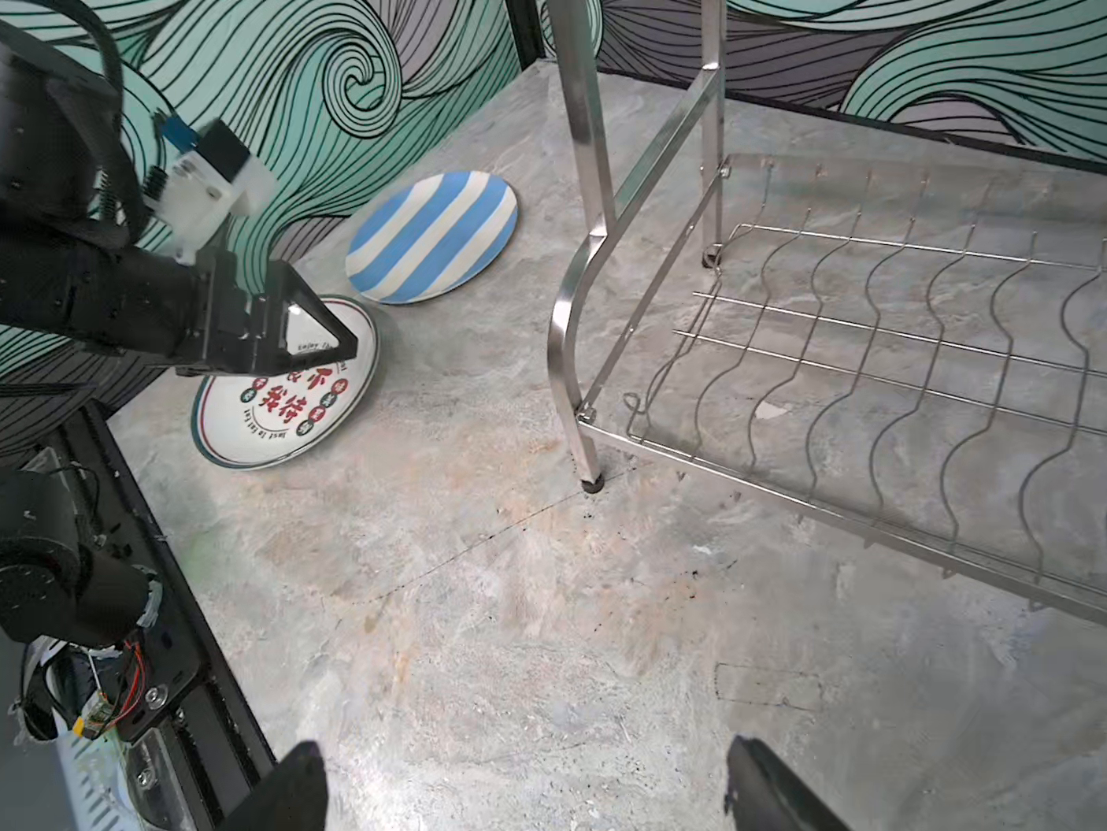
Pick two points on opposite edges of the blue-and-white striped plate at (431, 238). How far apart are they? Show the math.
Actual size ~ 20.0 cm
Edges: (351, 280), (513, 193)
Size in the image = sqrt((513 - 351)**2 + (280 - 193)**2) = 184 px
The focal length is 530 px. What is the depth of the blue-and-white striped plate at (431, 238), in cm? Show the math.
Depth = focal length * actual size / size in the image = 530 * 20.0 / 184 = 57.6 cm
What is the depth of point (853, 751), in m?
0.274
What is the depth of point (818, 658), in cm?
29.8
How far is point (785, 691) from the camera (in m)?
0.295
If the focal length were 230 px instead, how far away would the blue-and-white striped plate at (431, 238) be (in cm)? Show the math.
Depth = focal length * actual size / size in the image = 230 * 20.0 / 184 = 25.0 cm
